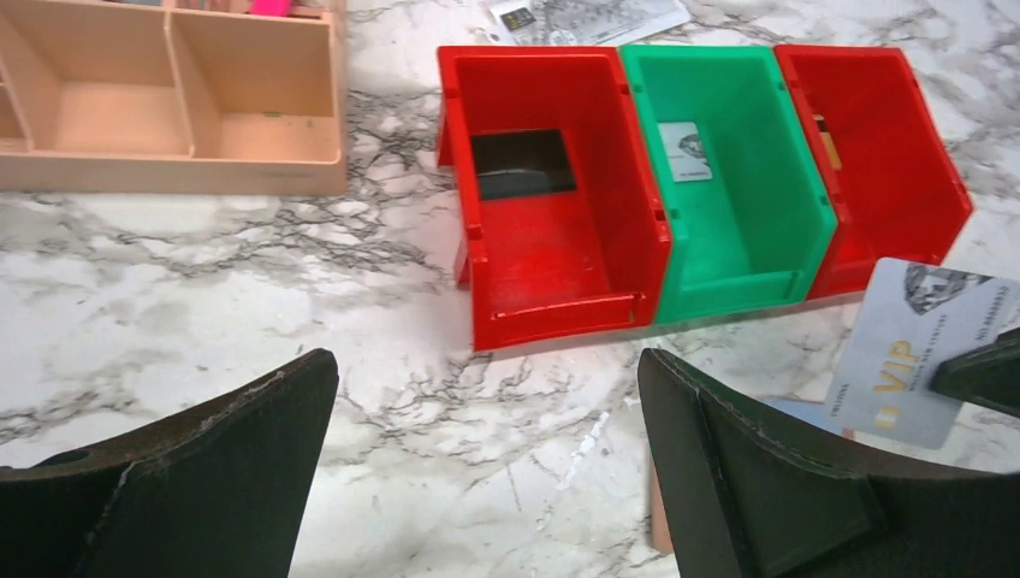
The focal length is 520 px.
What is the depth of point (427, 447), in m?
0.320
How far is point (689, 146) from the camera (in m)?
0.424
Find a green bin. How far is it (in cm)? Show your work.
Location: (745, 198)
Edge pixels: (716, 47), (751, 309)
Size in the image = sqrt((751 - 716)^2 + (309 - 47)^2) = 264 px
Physical size: about 18.4 cm
Distance = focal length * physical size / size in the image = 520 * 18.4 / 264 = 36.2 cm
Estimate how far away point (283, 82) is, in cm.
32.8
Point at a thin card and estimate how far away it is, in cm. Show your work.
Location: (936, 310)
Edge pixels: (888, 437), (951, 270)
Size in the image = sqrt((951 - 888)^2 + (437 - 270)^2) = 178 px
Physical size: about 8.2 cm
Distance = focal length * physical size / size in the image = 520 * 8.2 / 178 = 24.0 cm
